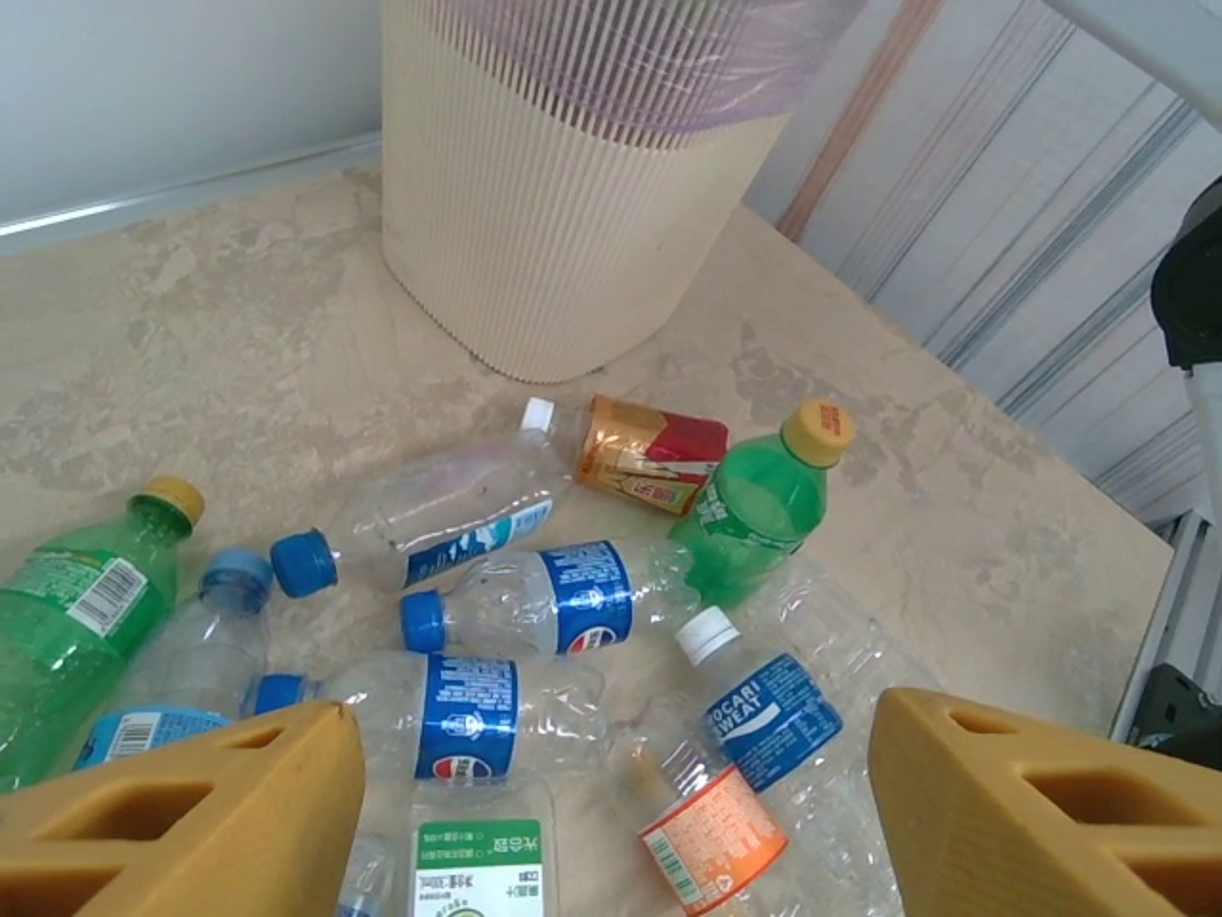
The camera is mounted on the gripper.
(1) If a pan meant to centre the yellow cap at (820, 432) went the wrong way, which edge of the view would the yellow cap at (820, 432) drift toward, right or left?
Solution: Right.
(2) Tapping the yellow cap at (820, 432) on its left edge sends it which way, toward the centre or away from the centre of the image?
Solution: Away from the centre.
